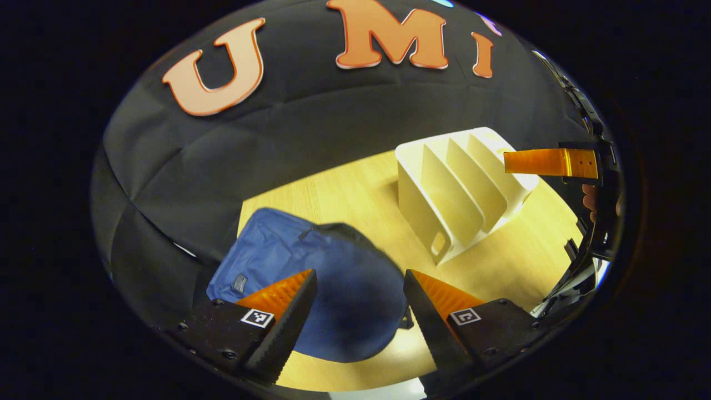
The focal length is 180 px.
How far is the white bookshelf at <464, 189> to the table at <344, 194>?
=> roughly 14.1 inches
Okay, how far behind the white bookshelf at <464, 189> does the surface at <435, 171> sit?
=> roughly 3.2 inches
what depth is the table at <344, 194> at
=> roughly 22.0 inches
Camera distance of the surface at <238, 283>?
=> roughly 12.1 inches
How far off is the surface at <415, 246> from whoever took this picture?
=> roughly 15.5 inches
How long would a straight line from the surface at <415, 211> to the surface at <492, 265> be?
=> roughly 10.2 inches
